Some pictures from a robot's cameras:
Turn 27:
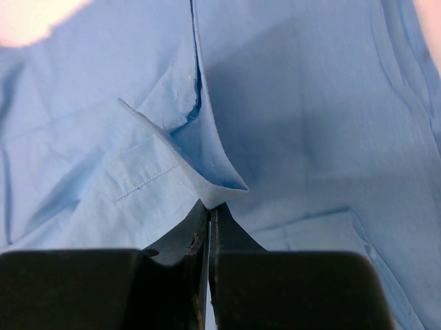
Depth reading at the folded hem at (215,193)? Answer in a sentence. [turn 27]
It's about 13.1 centimetres away.
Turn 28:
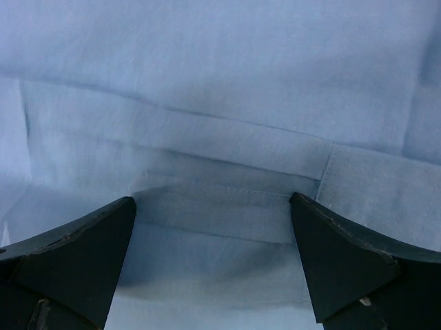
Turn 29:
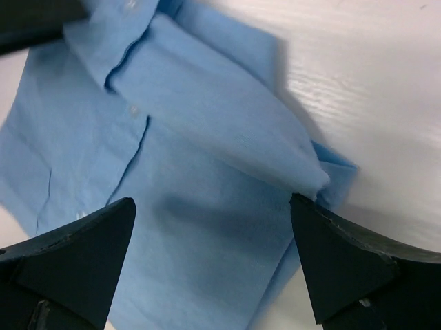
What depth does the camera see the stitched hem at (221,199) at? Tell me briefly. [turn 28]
14.4 centimetres from the camera.
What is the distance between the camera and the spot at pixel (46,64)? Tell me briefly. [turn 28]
13.7 centimetres or so.
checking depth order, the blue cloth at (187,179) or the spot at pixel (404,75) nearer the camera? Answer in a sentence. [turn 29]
It looks like the spot at pixel (404,75) is nearer.
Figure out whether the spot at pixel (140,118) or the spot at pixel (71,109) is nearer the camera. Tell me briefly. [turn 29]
The spot at pixel (140,118), I think.
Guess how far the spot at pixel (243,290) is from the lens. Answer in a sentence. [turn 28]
I'd say 15.6 centimetres.
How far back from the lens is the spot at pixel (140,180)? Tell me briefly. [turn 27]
Roughly 23.6 centimetres.
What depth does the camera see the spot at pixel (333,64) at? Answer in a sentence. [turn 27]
It's 16.5 centimetres away.
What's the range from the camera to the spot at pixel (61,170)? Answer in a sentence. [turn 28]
It's 15.0 centimetres away.
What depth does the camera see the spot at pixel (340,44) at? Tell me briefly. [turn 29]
About 13.3 centimetres from the camera.
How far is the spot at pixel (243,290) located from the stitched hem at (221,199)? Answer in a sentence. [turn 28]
I'd say 5.6 centimetres.
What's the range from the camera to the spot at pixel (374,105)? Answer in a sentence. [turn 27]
The camera is 15.7 centimetres from the spot at pixel (374,105).
